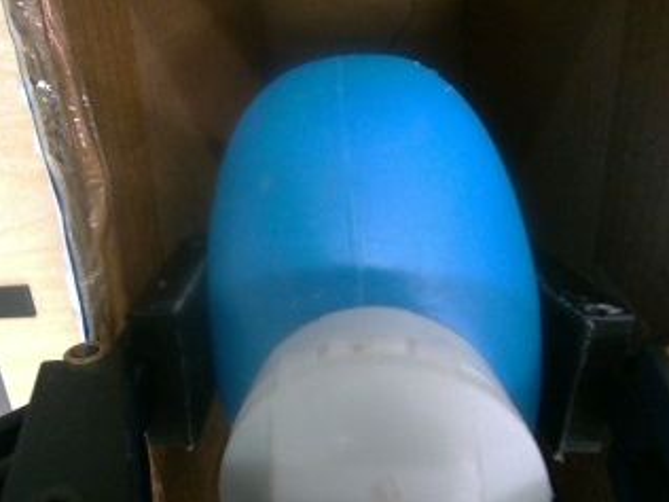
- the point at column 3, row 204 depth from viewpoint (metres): 0.26
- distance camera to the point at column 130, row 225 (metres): 0.07
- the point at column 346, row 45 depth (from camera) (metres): 0.22
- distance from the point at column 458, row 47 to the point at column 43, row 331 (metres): 0.29
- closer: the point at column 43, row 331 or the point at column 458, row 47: point at column 458, row 47
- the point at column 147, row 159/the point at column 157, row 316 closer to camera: point at column 157, row 316
